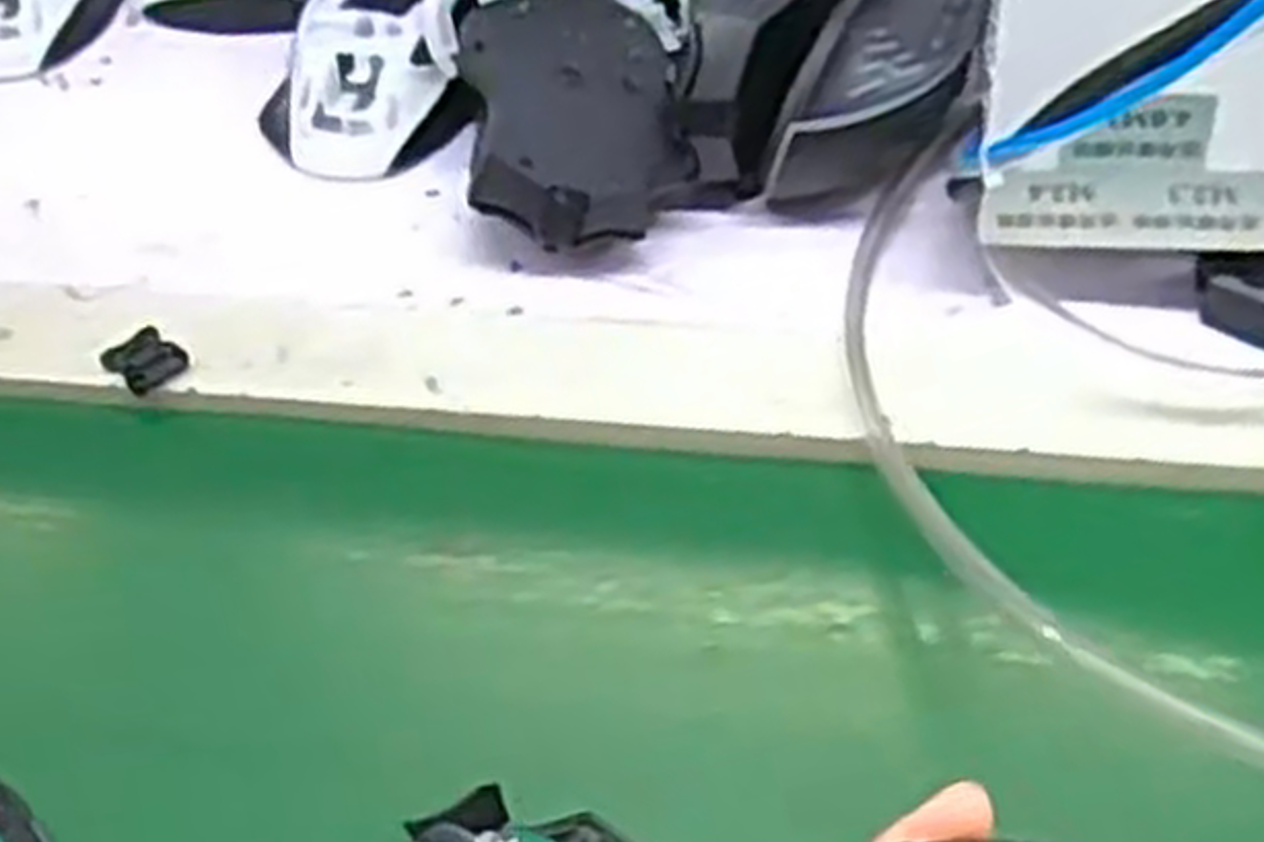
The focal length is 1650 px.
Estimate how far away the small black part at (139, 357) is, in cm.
52.3
